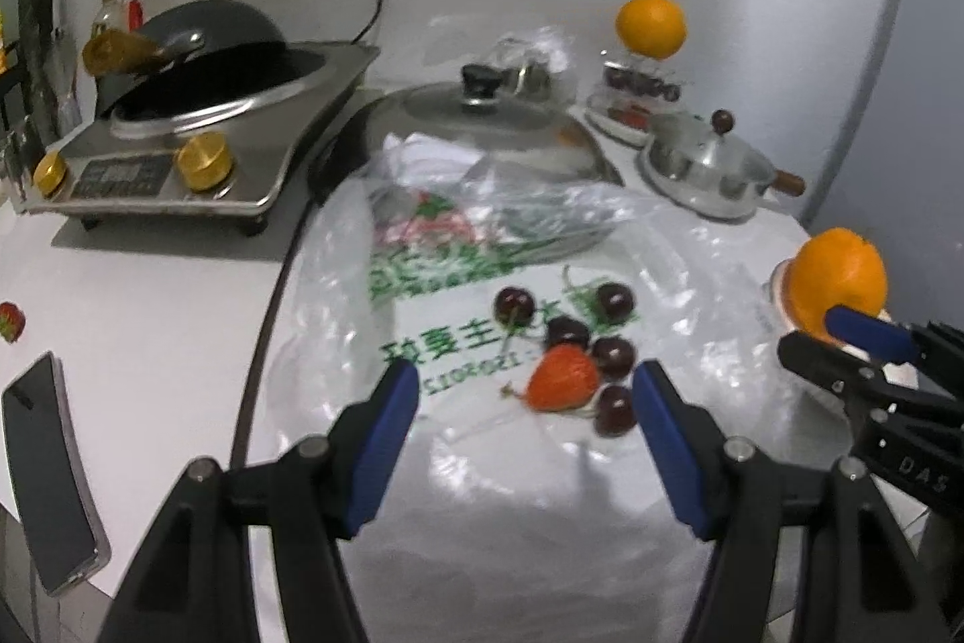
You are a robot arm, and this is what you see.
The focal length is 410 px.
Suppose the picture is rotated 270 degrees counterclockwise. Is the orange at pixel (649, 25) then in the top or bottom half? bottom
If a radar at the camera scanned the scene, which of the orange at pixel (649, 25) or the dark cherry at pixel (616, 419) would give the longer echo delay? the orange
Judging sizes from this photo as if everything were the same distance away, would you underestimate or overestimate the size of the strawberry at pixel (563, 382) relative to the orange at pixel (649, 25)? overestimate
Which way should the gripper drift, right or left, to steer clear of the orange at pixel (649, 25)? left
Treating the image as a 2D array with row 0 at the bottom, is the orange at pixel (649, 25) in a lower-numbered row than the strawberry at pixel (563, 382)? no
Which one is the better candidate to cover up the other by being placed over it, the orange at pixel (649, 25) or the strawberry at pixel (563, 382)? the orange
